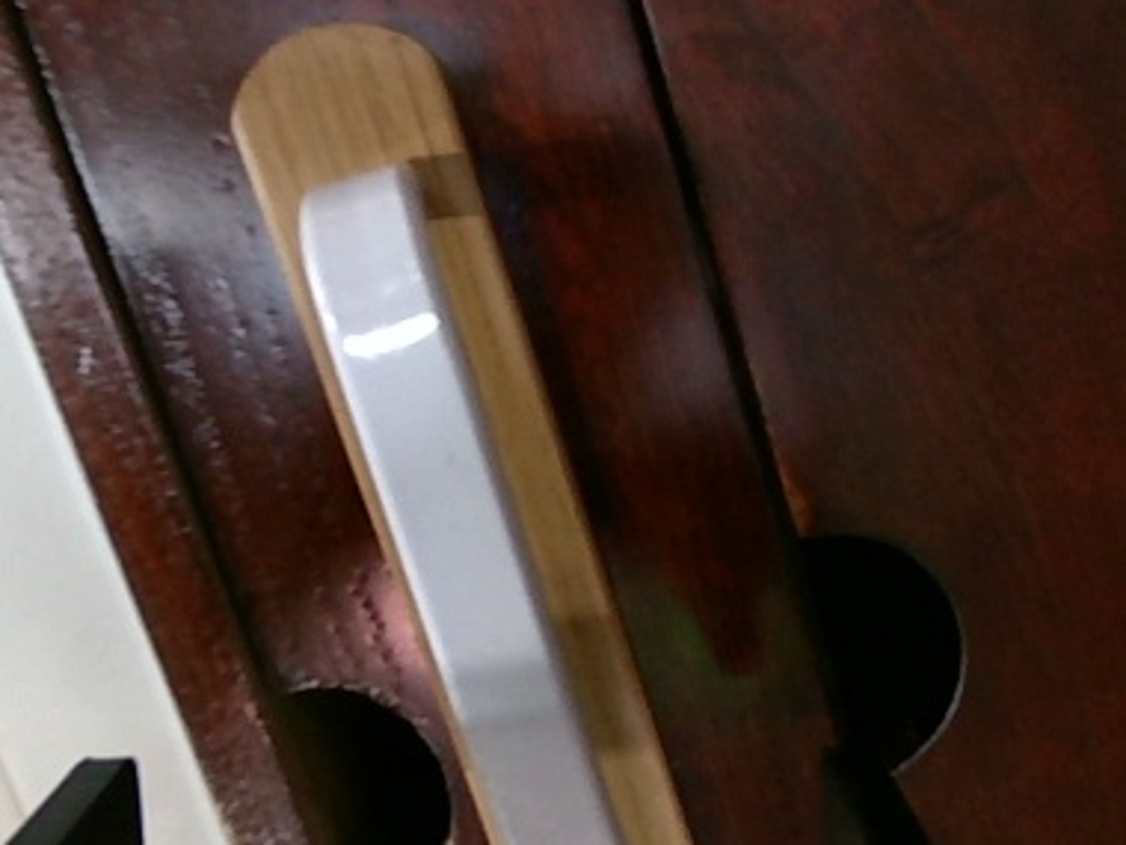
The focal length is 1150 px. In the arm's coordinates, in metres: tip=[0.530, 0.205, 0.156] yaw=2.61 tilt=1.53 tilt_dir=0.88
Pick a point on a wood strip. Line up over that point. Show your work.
Wood strip: pixel (348, 99)
Where the gripper would land: (581, 681)
Offset right in the picture ≈ -0.087 m
Offset up in the picture ≈ 0.008 m
Picture right, in the arm's axes = (cos(yaw), sin(yaw)) = (cos(2.61), sin(2.61)) = (-0.862, 0.507)
Picture up, in the arm's axes = (-sin(yaw), cos(yaw)) = (-0.507, -0.862)
Move = offset right * picture right + offset up * picture up = -0.087 * (-0.862, 0.507) + 0.008 * (-0.507, -0.862) = (0.071, -0.051) m
Goal = tip + move = (0.530, 0.205) + (0.071, -0.051) = (0.601, 0.154) m
Distance to move = sqrt(0.071^2 + (-0.051)^2) = 0.087 m
Lined up before moving (within 0.02 m)? 0.087 >= 0.02, so no
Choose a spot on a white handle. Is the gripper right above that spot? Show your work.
White handle: pixel (374, 277)
Where the gripper would land: (581, 681)
Offset right in the picture ≈ -0.061 m
Offset up in the picture ≈ 0.030 m
Picture right, in the arm's axes = (cos(yaw), sin(yaw)) = (cos(2.61), sin(2.61)) = (-0.862, 0.507)
Picture up, in the arm's axes = (-sin(yaw), cos(yaw)) = (-0.507, -0.862)
Move = offset right * picture right + offset up * picture up = -0.061 * (-0.862, 0.507) + 0.030 * (-0.507, -0.862) = (0.037, -0.057) m
Goal = tip + move = (0.530, 0.205) + (0.037, -0.057) = (0.567, 0.148) m
Distance to move = sqrt(0.037^2 + (-0.057)^2) = 0.068 m
Lined up (within 0.02 m)? 0.068 >= 0.02, so no
